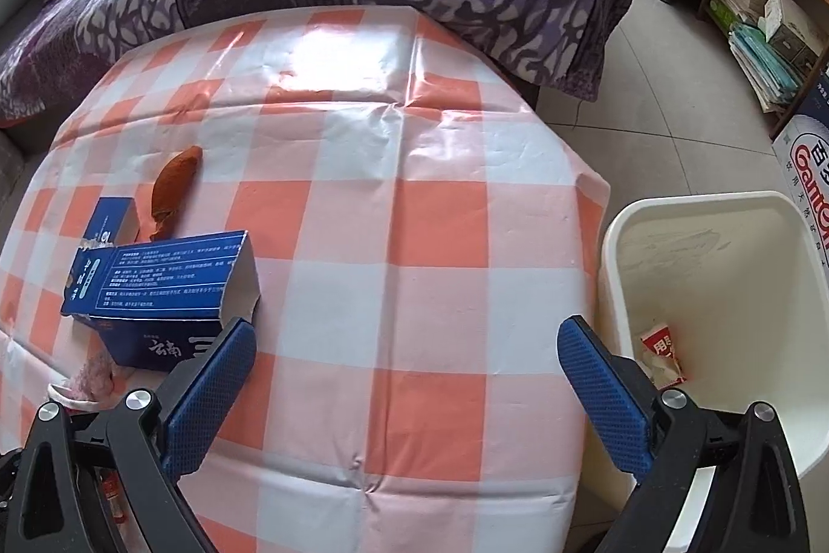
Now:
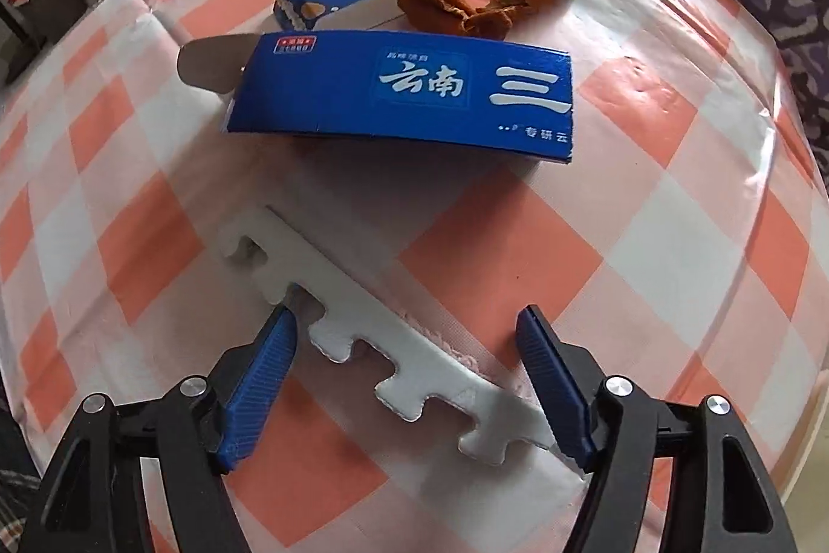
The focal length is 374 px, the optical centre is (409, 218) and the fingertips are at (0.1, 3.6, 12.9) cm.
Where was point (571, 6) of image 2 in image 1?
[202, 177]
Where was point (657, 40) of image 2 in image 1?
[265, 147]
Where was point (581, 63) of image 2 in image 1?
[217, 223]
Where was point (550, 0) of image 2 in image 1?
[184, 189]
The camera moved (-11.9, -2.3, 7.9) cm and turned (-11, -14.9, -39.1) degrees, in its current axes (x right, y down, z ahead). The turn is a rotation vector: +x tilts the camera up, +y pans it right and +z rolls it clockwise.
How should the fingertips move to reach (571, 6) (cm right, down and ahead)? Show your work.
Same point in image 1: (202, 177)
Lens distortion: too large to triangulate
Depth by eye ≈ 17.8 cm
Right of the camera ≈ 9.5 cm
Down from the camera ≈ -12.4 cm
From the fingertips = (right, down, depth) − fingertips = (9.5, -12.4, 17.8) − (0.1, 3.6, 12.9) = (9.4, -16.0, 4.9) cm
Between the fingers? no
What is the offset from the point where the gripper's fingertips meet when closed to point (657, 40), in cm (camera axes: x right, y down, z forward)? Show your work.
Same point in image 1: (265, 147)
Lens distortion: too large to triangulate
Depth by eye ≈ 16.6 cm
Right of the camera ≈ 14.7 cm
Down from the camera ≈ -10.5 cm
From the fingertips = (right, down, depth) − fingertips = (14.7, -10.5, 16.6) − (0.1, 3.6, 12.9) = (14.6, -14.1, 3.7) cm
Between the fingers? no
